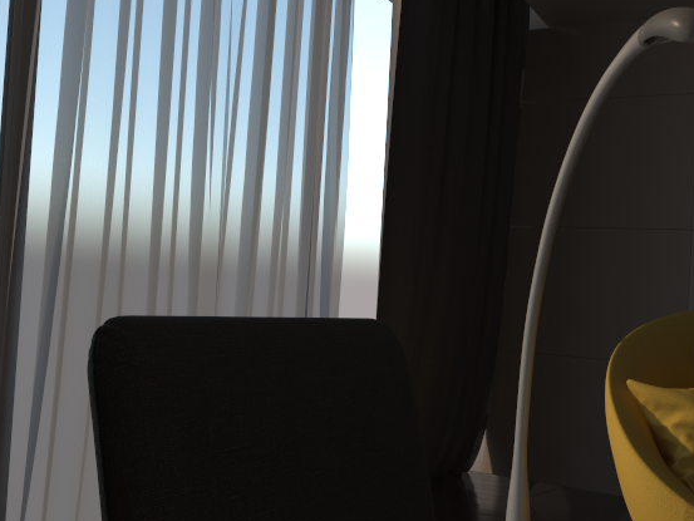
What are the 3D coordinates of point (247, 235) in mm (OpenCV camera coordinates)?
(-353, -90, 3983)

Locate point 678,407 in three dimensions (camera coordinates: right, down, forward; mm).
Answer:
(1062, 471, 3485)

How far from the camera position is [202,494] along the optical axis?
624 mm

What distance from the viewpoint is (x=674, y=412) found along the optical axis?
11.5 ft

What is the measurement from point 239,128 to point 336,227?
0.91 m

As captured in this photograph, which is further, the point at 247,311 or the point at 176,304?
the point at 247,311

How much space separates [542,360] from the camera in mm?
5982

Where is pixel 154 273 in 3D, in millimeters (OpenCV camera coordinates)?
(-588, 39, 3432)

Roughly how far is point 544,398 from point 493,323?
0.52 meters

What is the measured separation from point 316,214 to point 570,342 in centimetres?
196

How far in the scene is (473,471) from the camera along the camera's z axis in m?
6.21

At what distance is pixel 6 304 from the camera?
9.46 ft

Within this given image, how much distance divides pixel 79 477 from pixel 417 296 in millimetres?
2052

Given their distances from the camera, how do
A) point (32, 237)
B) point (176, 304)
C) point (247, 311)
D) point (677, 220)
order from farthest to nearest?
point (677, 220) > point (247, 311) > point (176, 304) > point (32, 237)

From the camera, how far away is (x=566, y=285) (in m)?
5.92

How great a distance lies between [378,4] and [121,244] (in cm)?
249

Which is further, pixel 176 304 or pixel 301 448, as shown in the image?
pixel 176 304

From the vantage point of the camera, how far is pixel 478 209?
17.7 feet

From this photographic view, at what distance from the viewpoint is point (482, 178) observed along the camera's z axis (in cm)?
542

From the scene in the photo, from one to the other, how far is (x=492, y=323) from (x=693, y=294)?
3.44 feet

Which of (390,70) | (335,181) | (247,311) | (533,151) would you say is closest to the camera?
(247,311)

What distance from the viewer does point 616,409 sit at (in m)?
3.53

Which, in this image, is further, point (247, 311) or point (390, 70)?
point (390, 70)
